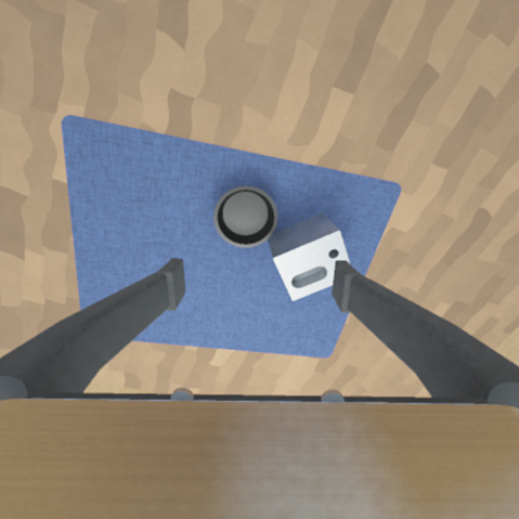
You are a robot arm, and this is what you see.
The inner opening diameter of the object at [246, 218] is 62 millimetres.
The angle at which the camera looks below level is 63 deg.
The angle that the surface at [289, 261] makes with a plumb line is 90 deg.
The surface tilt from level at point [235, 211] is 0 deg.
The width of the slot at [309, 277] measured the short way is 18 millimetres.
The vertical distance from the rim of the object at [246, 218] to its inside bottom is 15 millimetres.
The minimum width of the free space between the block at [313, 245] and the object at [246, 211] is 4 millimetres.
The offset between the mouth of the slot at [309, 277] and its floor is 17 millimetres.
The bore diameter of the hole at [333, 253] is 12 millimetres.
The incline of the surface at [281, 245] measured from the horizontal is 90 deg.
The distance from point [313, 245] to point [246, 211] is 87 millimetres.
